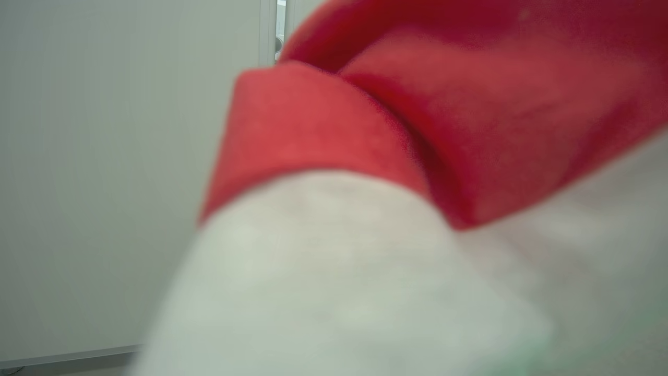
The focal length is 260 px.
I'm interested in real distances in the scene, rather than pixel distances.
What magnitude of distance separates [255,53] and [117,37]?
239 millimetres

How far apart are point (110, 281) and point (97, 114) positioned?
1.143 ft

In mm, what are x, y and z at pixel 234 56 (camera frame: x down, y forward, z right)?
(-260, 500, -198)

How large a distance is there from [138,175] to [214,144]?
157 millimetres

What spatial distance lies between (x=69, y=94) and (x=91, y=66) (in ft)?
0.206

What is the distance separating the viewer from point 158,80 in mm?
467

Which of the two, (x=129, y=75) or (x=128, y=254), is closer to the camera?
(x=129, y=75)

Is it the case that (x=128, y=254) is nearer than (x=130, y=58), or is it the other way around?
(x=130, y=58)

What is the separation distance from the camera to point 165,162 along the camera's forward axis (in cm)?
51.0

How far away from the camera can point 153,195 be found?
517mm

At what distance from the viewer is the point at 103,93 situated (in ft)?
1.453

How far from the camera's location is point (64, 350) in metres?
0.526

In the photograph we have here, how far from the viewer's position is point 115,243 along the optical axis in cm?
51.3

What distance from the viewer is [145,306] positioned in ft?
1.863

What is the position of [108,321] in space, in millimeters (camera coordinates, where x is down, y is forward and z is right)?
(303, 547, -509)

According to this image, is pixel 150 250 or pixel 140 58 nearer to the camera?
pixel 140 58

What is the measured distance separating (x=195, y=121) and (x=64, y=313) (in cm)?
50.0

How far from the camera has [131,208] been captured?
0.509 m

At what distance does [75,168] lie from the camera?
456 millimetres

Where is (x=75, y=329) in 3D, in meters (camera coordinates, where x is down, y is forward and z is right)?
(0.313, 0.526, -0.570)

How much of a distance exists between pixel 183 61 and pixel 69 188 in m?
0.325
